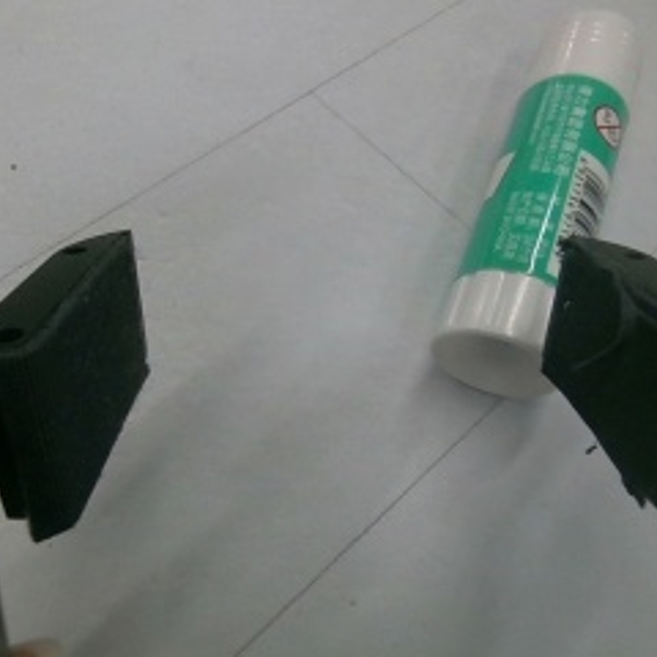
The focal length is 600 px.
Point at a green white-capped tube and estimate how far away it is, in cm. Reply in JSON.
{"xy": [543, 209], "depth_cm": 11.4}
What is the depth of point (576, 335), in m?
0.088
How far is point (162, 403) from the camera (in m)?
0.121
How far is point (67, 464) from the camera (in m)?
0.075
